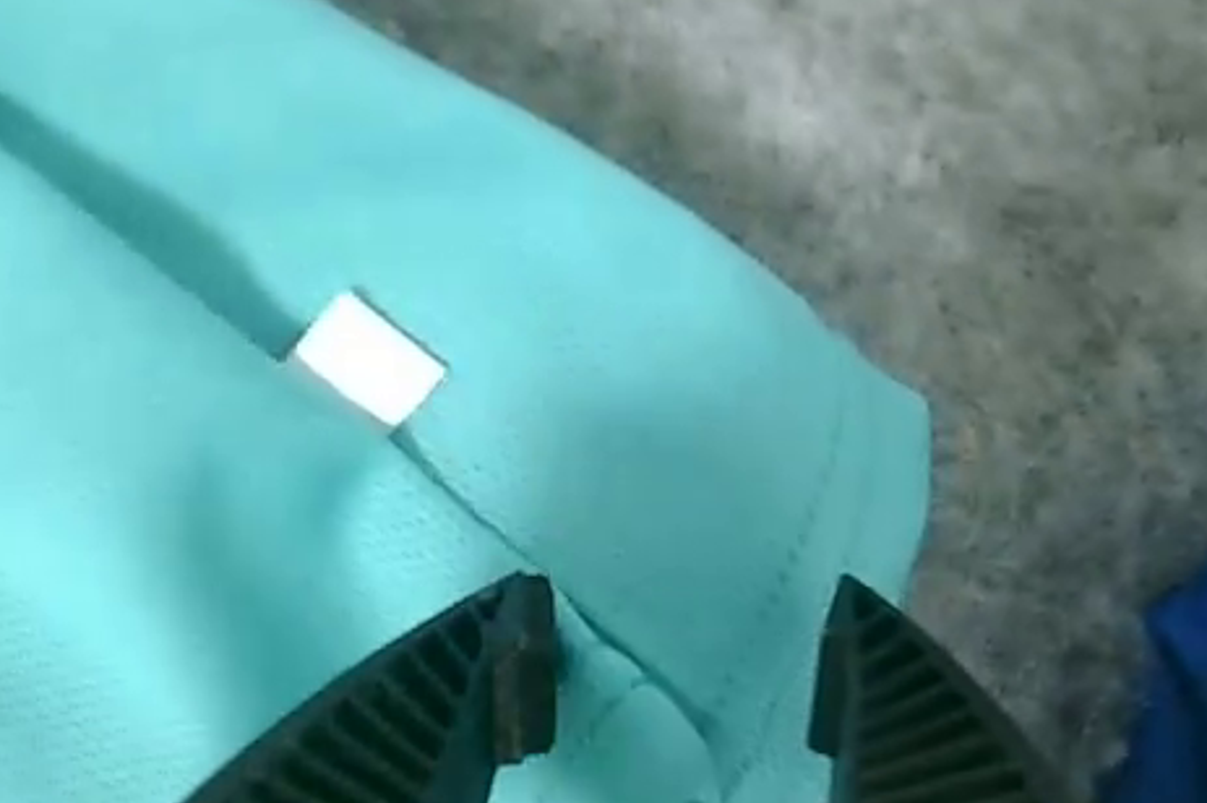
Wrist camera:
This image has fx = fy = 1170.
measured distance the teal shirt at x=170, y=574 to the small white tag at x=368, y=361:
2.9 cm.
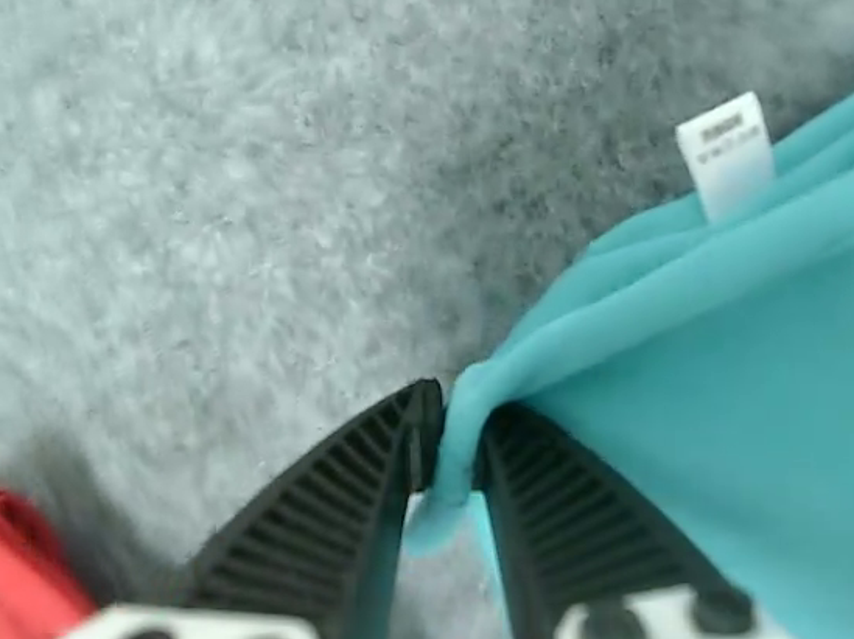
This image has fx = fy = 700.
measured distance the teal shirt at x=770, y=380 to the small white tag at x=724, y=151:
4.1 cm.
